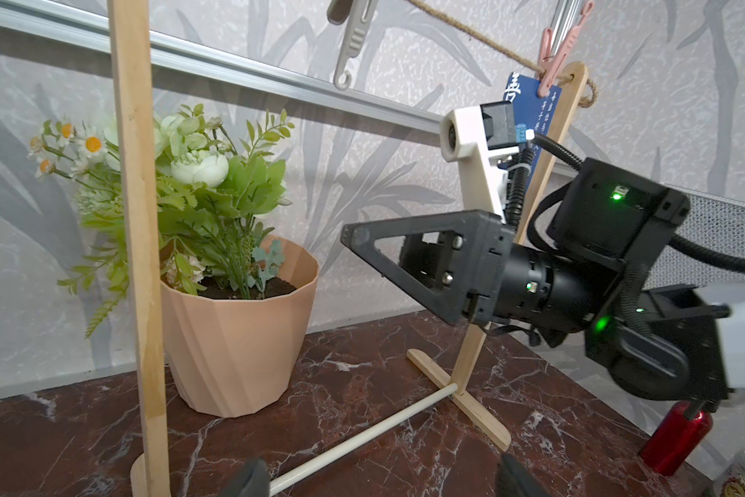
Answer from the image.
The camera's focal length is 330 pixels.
Question: Across and up/down, how far is the twine from where the TCP is pointing? Answer in a sentence.
Answer: In its own frame, the gripper should go toward the twine by 20.4 cm right and 11.3 cm up.

Question: How far should I advance the hand so its fingertips are level with the twine? Answer in a sentence.
Answer: The along-axis distance from the fingertips to the twine works out to 36.0 cm.

